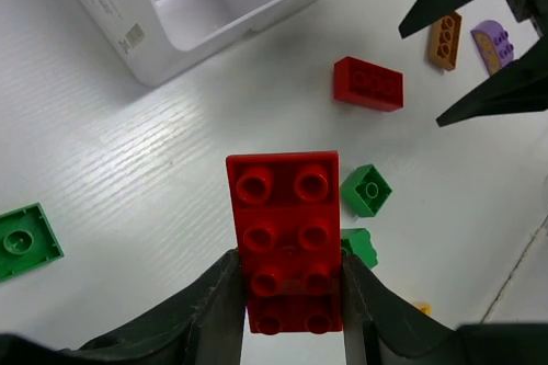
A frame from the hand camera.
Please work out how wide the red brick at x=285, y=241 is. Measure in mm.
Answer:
~30 millimetres
